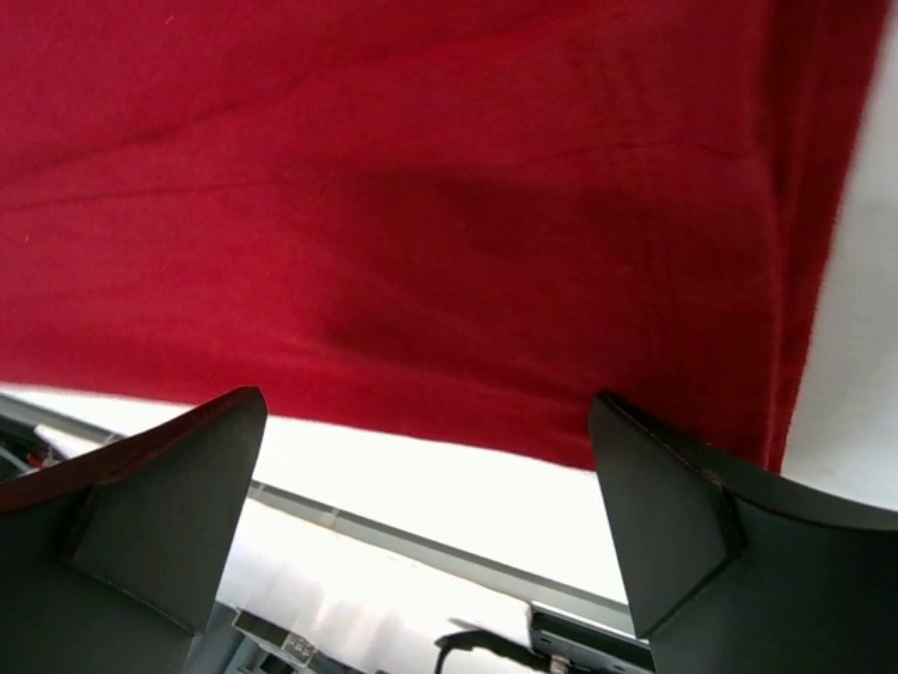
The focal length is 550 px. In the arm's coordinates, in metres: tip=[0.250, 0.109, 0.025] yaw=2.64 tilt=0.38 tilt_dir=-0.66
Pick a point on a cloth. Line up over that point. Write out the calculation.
Cloth: pixel (444, 221)
Spot straight below the gripper: (447, 366)
Offset right in the picture ~ -0.001 m
Offset up in the picture ~ 0.050 m
Picture right, in the arm's axes = (cos(yaw), sin(yaw)) = (cos(2.64), sin(2.64)) = (-0.877, 0.481)
Picture up, in the arm's axes = (-sin(yaw), cos(yaw)) = (-0.481, -0.877)
Move = offset right * picture right + offset up * picture up = -0.001 * (-0.877, 0.481) + 0.050 * (-0.481, -0.877) = (-0.023, -0.044) m
Goal = tip + move = (0.250, 0.109) + (-0.023, -0.044) = (0.227, 0.065) m
Length of the move = sqrt((-0.023)**2 + (-0.044)**2) = 0.050 m
Lined up before the move (within 0.02 m)? 0.050 >= 0.02, so no
